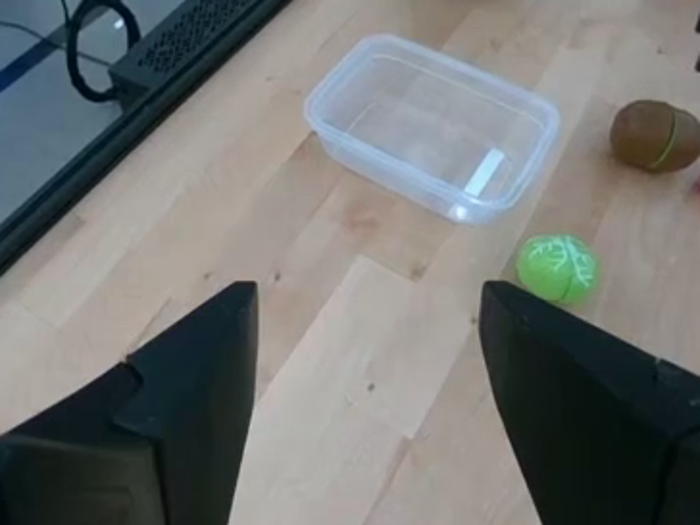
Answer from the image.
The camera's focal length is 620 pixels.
With respect to the gripper, is the tupperware at column 431, row 124 located on the left or on the right?
right

What is the projected distance from the fingertips to the tupperware at column 431, row 124 along the approach direction, in centimetres?
42.1

